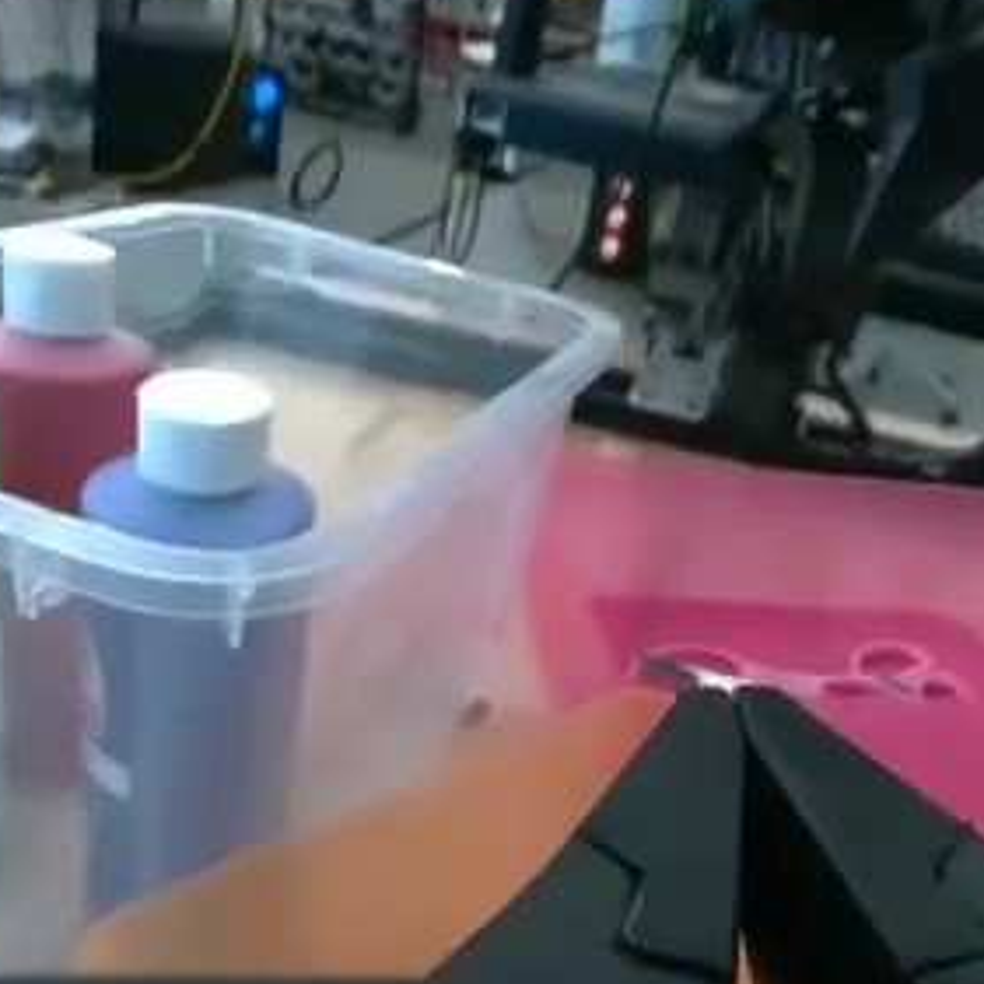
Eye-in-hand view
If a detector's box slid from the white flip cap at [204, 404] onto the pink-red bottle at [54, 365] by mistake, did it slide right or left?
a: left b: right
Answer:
a
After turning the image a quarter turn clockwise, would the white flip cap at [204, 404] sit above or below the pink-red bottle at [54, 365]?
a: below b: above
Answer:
a
